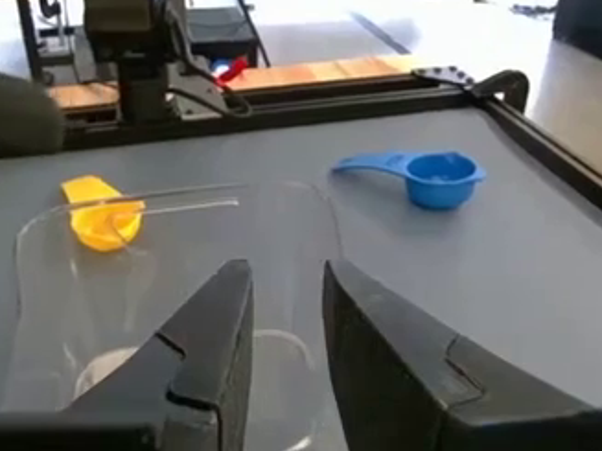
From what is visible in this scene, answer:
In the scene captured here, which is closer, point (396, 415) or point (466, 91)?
point (396, 415)

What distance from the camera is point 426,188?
1.591ft

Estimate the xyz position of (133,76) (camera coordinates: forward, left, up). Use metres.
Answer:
(0.568, 0.164, 0.146)

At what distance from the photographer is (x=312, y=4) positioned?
382.9 cm

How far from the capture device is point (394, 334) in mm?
79

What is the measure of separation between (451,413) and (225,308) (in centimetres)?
3.4

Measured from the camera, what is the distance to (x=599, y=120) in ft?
8.608

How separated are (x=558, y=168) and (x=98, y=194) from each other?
403mm

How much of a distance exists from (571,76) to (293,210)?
3.068 m

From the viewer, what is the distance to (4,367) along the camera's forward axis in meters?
0.343

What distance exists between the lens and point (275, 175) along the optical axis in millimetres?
536

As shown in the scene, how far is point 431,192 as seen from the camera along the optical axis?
19.12 inches

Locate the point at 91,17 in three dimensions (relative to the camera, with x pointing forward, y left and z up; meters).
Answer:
(0.521, 0.191, 0.189)

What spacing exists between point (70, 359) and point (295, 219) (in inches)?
6.14

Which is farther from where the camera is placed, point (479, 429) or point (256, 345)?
point (256, 345)

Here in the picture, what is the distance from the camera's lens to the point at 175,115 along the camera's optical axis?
592 mm

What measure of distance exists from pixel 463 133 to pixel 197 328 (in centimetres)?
57.6

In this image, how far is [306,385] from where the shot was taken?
1.126ft

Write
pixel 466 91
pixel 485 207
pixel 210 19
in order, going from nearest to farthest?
pixel 485 207 → pixel 466 91 → pixel 210 19

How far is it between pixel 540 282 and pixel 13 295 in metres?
0.360

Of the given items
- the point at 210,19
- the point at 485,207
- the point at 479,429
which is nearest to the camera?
the point at 479,429

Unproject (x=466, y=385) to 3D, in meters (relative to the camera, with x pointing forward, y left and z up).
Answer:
(0.067, -0.018, -0.017)

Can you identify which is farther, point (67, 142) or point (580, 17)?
point (580, 17)
